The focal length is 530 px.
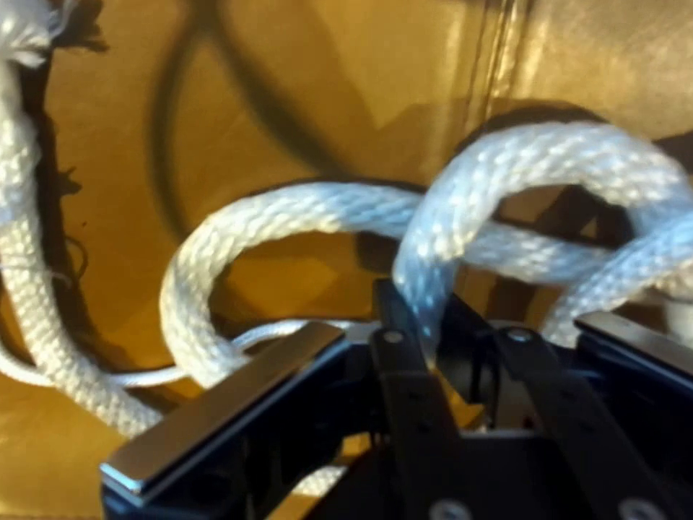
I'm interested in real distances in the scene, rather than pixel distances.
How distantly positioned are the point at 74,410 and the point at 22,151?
4.45 inches

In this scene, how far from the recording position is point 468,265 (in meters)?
0.177

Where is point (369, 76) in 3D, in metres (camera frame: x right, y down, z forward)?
(0.007, -0.054, 0.158)

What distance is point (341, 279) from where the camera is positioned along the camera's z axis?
7.50 inches

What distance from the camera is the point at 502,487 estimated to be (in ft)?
0.271

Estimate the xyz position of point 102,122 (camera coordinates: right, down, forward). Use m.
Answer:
(-0.079, -0.045, 0.169)

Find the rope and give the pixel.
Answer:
(551,149)

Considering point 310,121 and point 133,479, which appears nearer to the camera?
point 133,479

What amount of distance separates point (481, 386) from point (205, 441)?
75 millimetres

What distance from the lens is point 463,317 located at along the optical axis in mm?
146

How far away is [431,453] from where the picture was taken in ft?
0.269

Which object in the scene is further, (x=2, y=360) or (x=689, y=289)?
(x=2, y=360)

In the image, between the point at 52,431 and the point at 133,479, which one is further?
the point at 52,431

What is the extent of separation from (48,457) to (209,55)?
18.6 centimetres

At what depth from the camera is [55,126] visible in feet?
0.558

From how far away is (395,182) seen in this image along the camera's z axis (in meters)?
0.173

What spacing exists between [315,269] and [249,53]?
0.075 m

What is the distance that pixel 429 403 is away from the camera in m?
0.095
